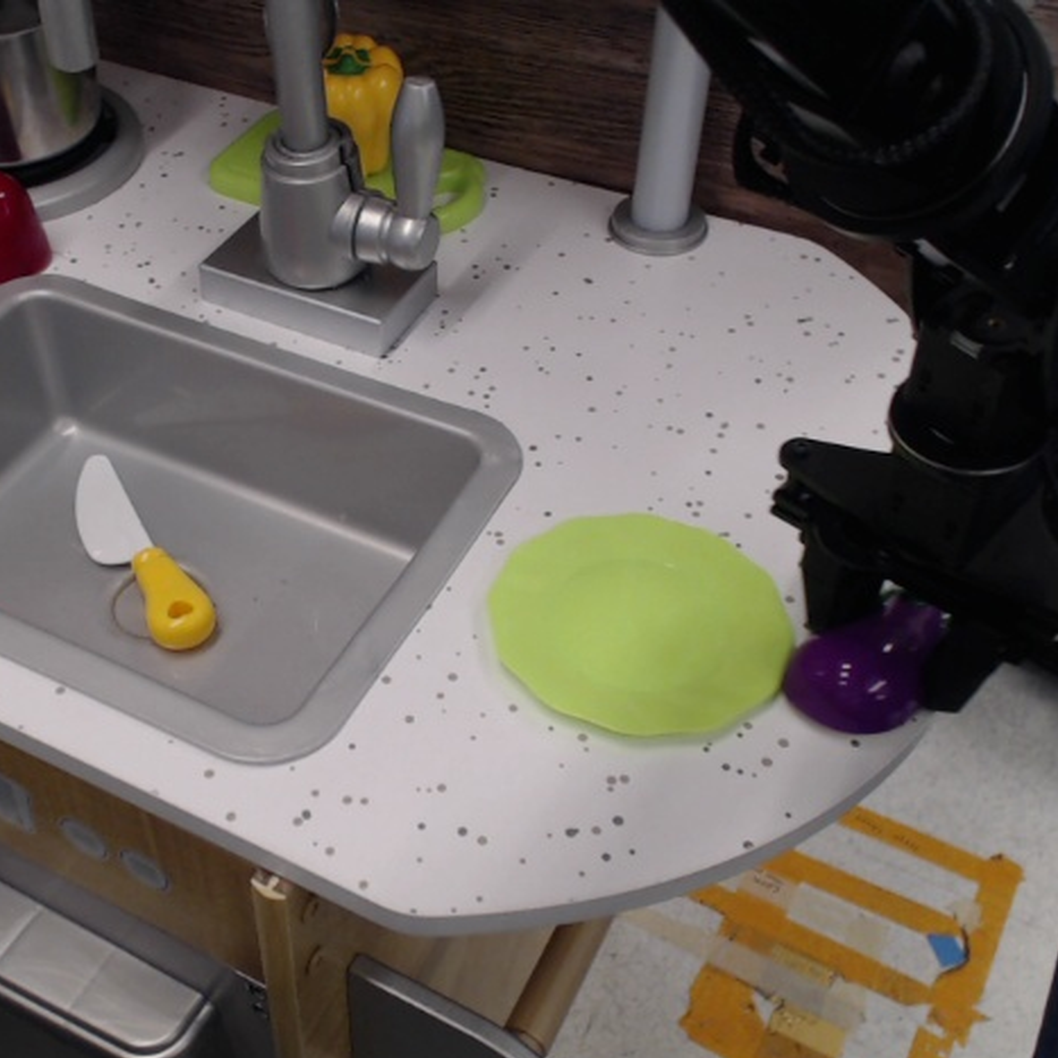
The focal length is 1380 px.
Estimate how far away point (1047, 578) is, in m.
0.386
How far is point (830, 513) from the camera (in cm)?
42.6
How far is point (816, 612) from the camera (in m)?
0.448
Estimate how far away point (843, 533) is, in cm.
42.5
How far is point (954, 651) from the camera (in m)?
0.409
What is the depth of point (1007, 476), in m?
0.374
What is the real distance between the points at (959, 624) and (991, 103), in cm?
19.3
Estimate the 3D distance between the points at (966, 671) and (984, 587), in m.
0.026
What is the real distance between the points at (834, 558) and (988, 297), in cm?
10.2
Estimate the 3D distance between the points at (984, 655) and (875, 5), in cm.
23.2
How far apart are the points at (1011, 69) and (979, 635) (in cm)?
19.2
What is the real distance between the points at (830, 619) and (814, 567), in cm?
2.6
